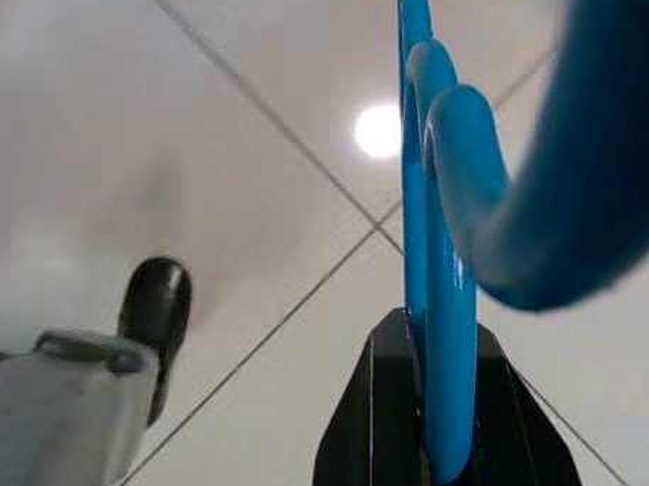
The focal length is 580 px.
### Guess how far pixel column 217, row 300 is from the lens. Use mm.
Its depth is about 620 millimeters.

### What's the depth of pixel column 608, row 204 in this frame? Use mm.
I'd estimate 46 millimeters.

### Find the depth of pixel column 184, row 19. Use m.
0.603 meters or so.

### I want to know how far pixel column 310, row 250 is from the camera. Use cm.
Pixel column 310, row 250 sits about 63.0 centimeters away.

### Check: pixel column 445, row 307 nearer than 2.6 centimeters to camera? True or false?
False

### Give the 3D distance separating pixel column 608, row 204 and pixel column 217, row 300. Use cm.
59.3 centimeters or so.

